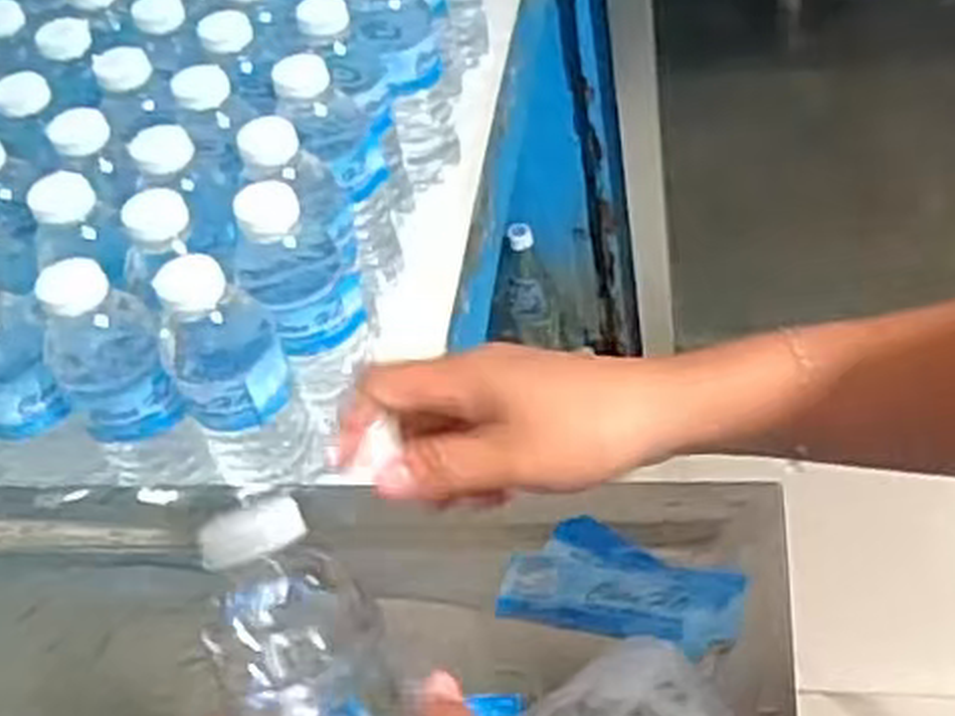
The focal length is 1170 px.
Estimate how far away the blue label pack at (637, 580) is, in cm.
57.9
